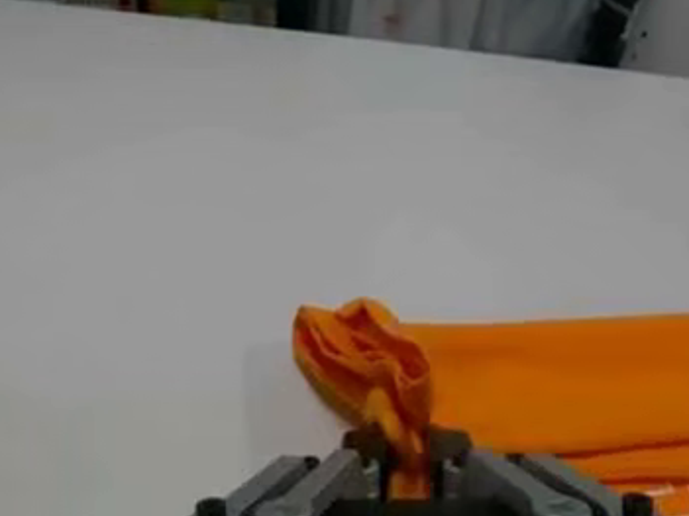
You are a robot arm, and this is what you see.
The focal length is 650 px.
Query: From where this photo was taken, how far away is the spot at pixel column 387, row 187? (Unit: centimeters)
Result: 40.6 centimeters
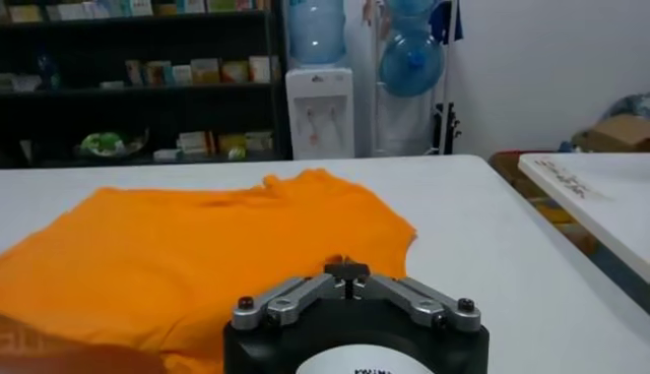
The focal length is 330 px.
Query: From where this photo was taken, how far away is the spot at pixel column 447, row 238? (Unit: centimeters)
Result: 42.8 centimeters
